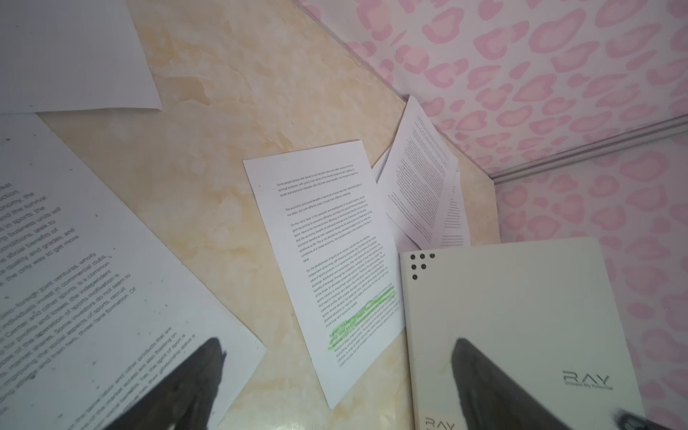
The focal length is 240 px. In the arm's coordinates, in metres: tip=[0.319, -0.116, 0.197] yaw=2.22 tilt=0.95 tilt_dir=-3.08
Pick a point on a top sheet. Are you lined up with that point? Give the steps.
Top sheet: pixel (72, 58)
Where the gripper would land if it went straight down: (215, 315)
Offset right in the picture ≈ -0.136 m
Offset up in the picture ≈ 0.198 m
Picture right, in the arm's axes = (cos(yaw), sin(yaw)) = (cos(2.22), sin(2.22)) = (-0.605, 0.797)
Picture up, in the arm's axes = (-sin(yaw), cos(yaw)) = (-0.797, -0.605)
Move = offset right × picture right + offset up × picture up = -0.136 × (-0.605, 0.797) + 0.198 × (-0.797, -0.605) = (-0.076, -0.228) m
New position = tip + move = (0.319, -0.116) + (-0.076, -0.228) = (0.243, -0.344) m
Distance to move = √((-0.076)² + (-0.228)²) = 0.240 m
Lined up (within 0.02 m)? 0.240 ≥ 0.02, so no
